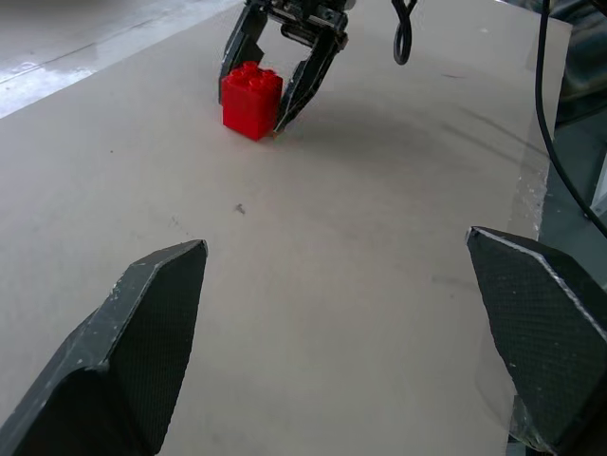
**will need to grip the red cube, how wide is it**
Somewhere near 4.0 cm.

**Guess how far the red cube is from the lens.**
25.1 cm from the camera.

